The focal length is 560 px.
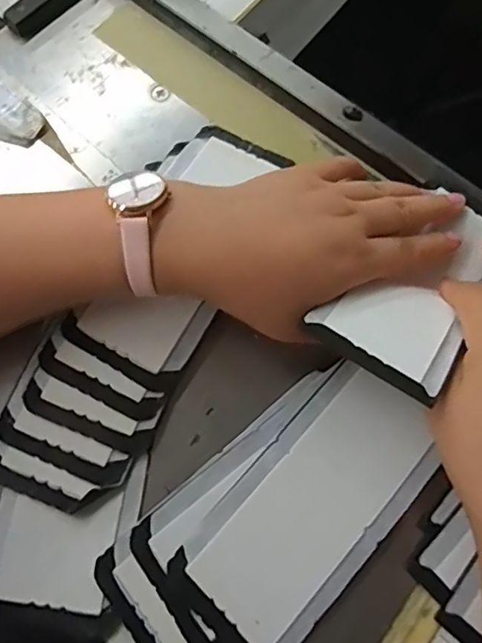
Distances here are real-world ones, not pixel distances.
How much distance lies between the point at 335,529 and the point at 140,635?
0.10 m

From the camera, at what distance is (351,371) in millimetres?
312

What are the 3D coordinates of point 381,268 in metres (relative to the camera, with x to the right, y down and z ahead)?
(0.073, -0.029, 0.294)

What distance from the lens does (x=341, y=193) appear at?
0.29 meters

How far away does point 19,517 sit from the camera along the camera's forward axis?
285 mm

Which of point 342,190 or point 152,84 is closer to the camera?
point 342,190

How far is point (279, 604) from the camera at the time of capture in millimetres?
281

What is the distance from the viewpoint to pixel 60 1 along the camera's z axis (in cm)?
36.1

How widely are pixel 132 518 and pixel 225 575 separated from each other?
5.2cm

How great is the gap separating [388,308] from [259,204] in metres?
0.09

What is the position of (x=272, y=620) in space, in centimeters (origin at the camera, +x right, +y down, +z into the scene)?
(1.4, 13.7, 28.0)

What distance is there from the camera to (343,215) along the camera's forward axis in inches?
11.14

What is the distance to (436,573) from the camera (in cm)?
29.2

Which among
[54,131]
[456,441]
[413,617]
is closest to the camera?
[456,441]

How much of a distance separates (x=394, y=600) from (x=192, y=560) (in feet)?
0.33

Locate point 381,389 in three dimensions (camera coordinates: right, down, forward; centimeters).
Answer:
(7.5, 3.5, 31.1)

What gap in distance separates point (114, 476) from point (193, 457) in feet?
0.13

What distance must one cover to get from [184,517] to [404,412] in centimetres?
12.6

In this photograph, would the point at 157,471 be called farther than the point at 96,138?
No

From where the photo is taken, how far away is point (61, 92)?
0.35 metres

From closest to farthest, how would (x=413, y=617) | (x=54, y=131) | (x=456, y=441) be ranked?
(x=456, y=441) → (x=413, y=617) → (x=54, y=131)

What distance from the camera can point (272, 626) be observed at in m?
0.28

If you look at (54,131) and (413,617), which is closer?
(413,617)
